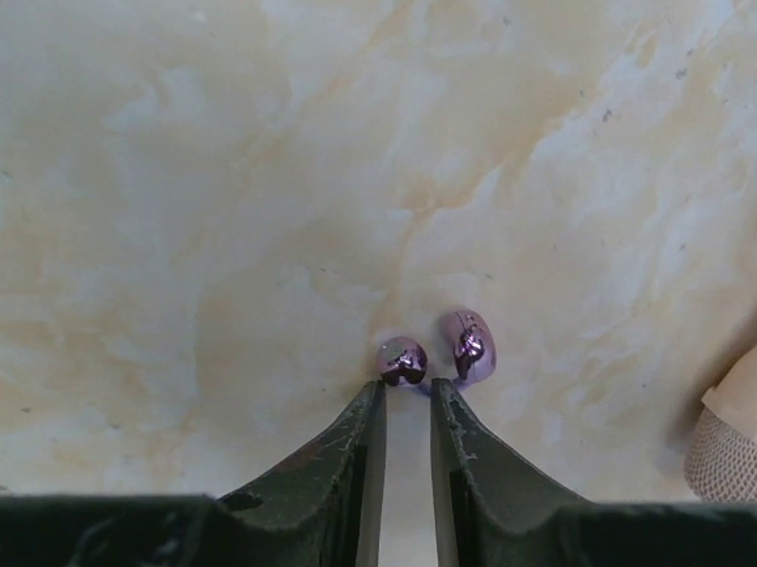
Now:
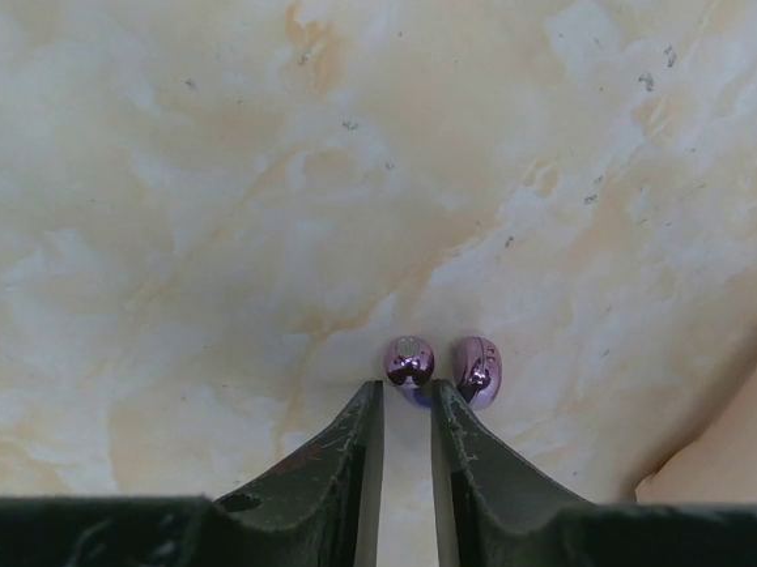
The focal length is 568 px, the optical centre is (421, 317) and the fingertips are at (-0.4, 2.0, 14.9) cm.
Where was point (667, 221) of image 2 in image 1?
[744, 103]
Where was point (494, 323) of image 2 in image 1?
[586, 208]
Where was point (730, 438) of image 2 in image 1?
out of view
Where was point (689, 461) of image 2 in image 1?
out of view
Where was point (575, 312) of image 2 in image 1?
[659, 200]
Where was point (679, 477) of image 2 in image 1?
[746, 381]
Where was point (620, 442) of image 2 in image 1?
[688, 347]
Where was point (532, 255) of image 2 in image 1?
[626, 132]
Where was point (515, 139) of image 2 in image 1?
[622, 0]
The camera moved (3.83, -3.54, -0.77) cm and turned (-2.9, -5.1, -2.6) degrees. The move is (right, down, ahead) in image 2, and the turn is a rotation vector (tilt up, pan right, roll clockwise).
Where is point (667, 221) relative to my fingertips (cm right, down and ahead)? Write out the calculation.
In image 1: (744, 103)
Lens distortion: small
With the camera's turn undone = (744, 103) rotated by (2.9, 5.1, 2.6) degrees = (834, 73)
Shift in x = 834 - 667 = 167 px
Pixels from centre = 834 - 421 = 413 px
Depth = (focal length * move right - pixels from centre * move ahead) / shift = (568 * 3.83 - 413 * (-0.77)) / 167 = (2175.44 - (-318.01)) / 167 = 2493.45 / 167 = 14.9 cm
Right of the camera = (x - centre x) * depth / focal length = (667 - 421) * 14.9 / 568 = 6.5 cm
Down from the camera = (y - centre y) * depth / focal length = (221 - 317) * 14.9 / 568 = -2.5 cm
From the fingertips = (right, down, depth) - fingertips = (6.5, -2.5, 14.9) - (-0.4, 2.0, 14.9) = (6.9, -4.5, 0.0) cm
Would the fingertips close on that exact spot? no
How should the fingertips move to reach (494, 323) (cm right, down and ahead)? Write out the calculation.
In image 1: (586, 208)
Lens distortion: small
With the camera's turn undone = (586, 208) rotated by (2.9, 5.1, 2.6) degrees = (650, 183)
Shift in x = 650 - 494 = 156 px
Pixels from centre = 650 - 421 = 229 px
Depth = (focal length * move right - pixels from centre * move ahead) / shift = (568 * 3.83 - 229 * (-0.77)) / 156 = (2175.44 - (-176.33)) / 156 = 2351.77 / 156 = 15.1 cm
Right of the camera = (x - centre x) * depth / focal length = (494 - 421) * 15.1 / 568 = 1.9 cm
Down from the camera = (y - centre y) * depth / focal length = (323 - 317) * 15.1 / 568 = 0.2 cm
From the fingertips = (right, down, depth) - fingertips = (1.9, 0.2, 15.1) - (-0.4, 2.0, 14.9) = (2.3, -1.8, 0.2) cm
Would the fingertips close on that exact spot? no
